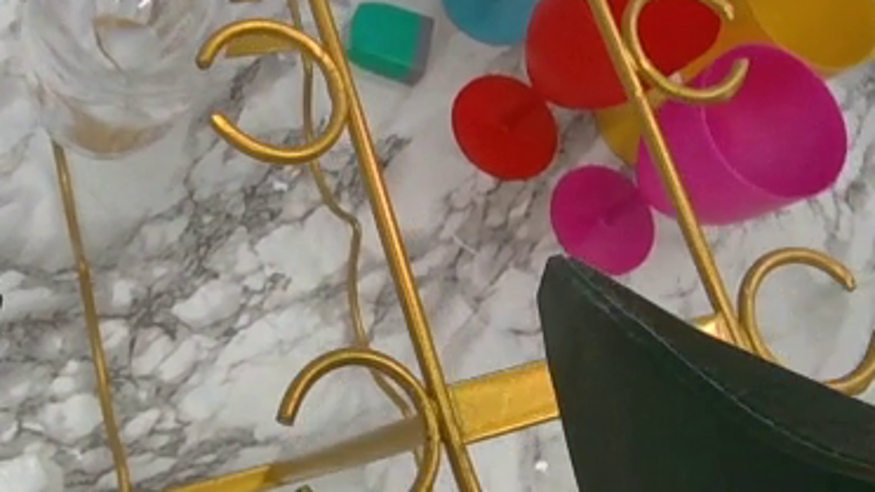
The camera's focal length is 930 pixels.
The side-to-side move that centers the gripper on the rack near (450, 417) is 3.4 centimetres right.
